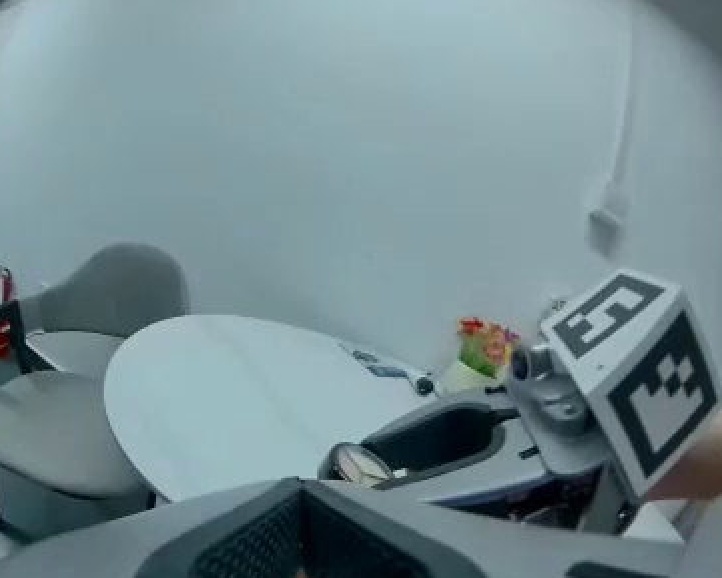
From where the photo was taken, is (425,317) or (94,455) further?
(425,317)

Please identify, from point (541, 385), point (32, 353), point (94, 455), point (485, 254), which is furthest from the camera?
point (32, 353)

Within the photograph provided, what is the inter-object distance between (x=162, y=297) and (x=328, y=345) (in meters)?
0.468

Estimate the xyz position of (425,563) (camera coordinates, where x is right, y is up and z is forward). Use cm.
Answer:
(1.7, -5.6, 4.9)

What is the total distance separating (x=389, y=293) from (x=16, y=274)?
1.654 m

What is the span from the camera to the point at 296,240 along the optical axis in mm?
767

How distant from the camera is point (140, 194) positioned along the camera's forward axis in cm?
78.9

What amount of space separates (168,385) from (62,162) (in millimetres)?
1246

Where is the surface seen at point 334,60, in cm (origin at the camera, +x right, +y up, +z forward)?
(-4.6, 61.2, 72.3)

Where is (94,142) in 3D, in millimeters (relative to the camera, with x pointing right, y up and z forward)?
(-922, 581, 791)

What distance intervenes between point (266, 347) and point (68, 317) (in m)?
0.601

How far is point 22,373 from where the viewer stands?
462 mm

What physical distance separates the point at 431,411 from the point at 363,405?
0.943ft

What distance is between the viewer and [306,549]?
0.082 meters

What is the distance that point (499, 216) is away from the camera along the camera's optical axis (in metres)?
0.733

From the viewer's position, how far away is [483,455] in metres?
0.137

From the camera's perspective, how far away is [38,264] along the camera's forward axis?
0.839m

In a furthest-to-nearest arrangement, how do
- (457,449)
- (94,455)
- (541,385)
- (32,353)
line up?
(32,353) → (94,455) → (457,449) → (541,385)

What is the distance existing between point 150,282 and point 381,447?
0.773 m

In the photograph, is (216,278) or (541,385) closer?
(541,385)

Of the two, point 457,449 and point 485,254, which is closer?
point 457,449

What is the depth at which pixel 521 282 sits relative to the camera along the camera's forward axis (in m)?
0.740

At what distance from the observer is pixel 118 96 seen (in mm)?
773
